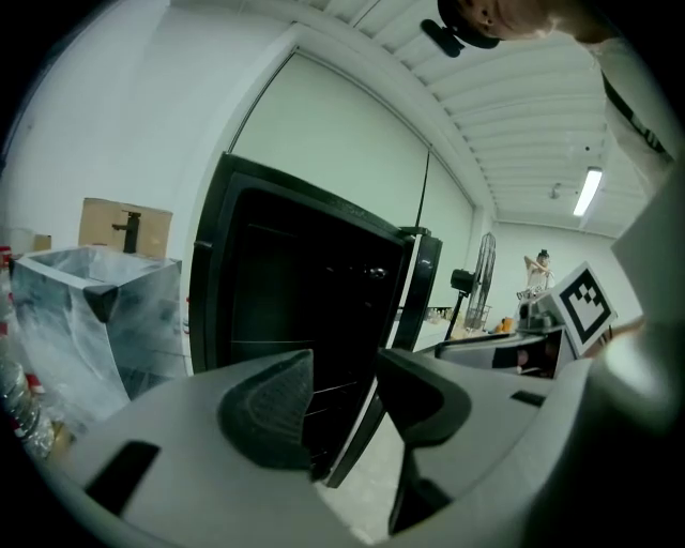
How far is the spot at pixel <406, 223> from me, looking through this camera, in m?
1.539

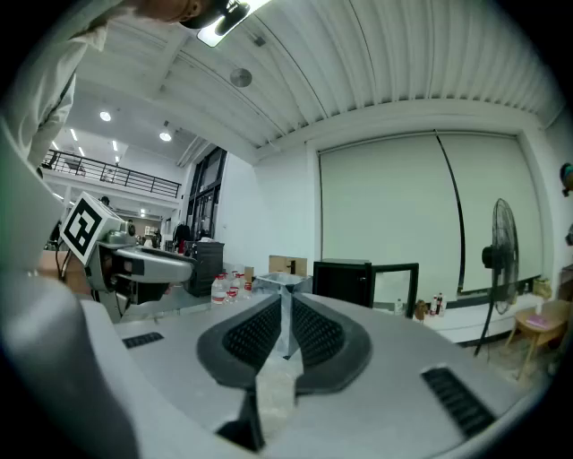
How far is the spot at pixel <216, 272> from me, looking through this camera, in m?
1.942

